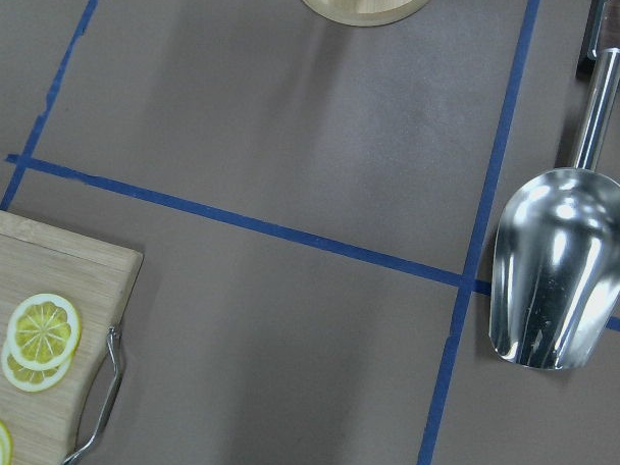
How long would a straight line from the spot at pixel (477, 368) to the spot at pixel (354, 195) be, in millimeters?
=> The distance is about 167 mm.
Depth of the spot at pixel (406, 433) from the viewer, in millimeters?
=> It's about 355 mm away.
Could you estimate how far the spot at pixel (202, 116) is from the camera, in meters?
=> Depth: 0.420 m.
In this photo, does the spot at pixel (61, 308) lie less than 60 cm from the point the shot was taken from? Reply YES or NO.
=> YES
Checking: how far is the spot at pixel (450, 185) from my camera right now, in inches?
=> Roughly 15.3 in.
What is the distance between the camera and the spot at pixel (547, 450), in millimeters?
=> Estimated at 346 mm.
